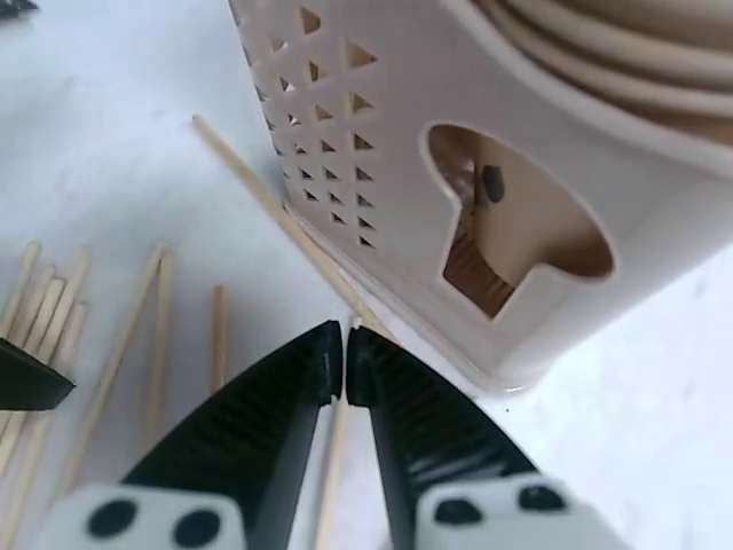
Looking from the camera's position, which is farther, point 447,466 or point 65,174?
point 65,174

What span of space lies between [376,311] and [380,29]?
0.140 metres

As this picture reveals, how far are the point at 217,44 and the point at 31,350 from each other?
0.187 m

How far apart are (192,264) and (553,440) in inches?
6.76

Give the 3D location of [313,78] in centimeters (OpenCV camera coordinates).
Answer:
(-1.7, -5.2, 13.8)

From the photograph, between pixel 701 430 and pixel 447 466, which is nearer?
pixel 447 466

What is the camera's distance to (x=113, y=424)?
0.205 meters

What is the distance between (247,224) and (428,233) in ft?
0.396

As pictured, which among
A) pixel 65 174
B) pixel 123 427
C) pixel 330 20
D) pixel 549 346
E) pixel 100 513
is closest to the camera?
pixel 100 513

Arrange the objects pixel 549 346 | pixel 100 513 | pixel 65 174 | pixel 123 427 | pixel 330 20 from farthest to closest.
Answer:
pixel 65 174 → pixel 123 427 → pixel 549 346 → pixel 330 20 → pixel 100 513

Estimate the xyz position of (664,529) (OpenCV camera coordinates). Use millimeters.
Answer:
(107, 95, 193)

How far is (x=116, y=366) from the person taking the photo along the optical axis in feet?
0.704

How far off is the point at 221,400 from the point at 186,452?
16 mm

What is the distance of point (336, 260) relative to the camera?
0.762ft

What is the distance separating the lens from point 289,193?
0.227m

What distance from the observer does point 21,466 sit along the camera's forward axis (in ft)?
0.649

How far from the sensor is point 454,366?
21.6 cm

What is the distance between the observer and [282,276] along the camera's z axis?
0.233m

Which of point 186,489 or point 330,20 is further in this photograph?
point 330,20

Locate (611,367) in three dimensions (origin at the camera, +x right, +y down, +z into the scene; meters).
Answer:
(0.098, 0.039, 0.218)

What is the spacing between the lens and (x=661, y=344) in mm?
222

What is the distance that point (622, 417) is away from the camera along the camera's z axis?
0.210 metres

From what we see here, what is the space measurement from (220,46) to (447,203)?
22.2 cm
